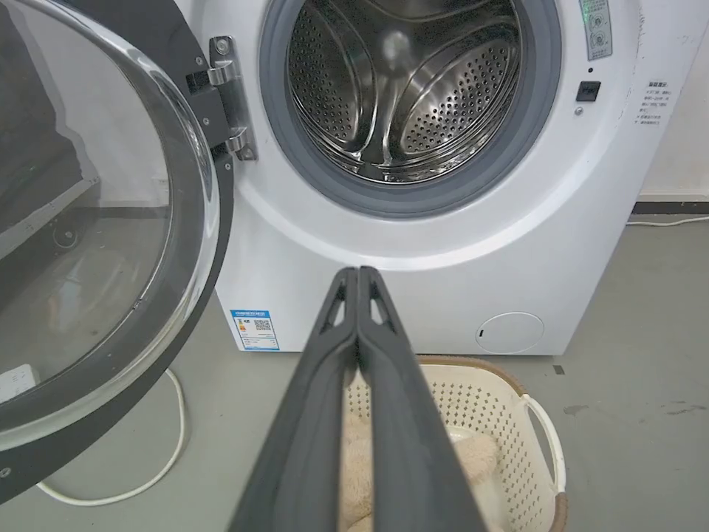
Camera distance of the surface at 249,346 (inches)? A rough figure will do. 27 inches, roughly.
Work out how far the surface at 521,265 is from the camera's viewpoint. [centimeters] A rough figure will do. The depth is 52 centimeters.
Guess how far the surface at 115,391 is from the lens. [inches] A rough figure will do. 11 inches.
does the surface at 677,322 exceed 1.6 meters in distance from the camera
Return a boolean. false
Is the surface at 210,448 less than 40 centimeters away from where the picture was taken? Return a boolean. false
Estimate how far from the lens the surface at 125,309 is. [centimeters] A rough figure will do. I'd estimate 36 centimeters.
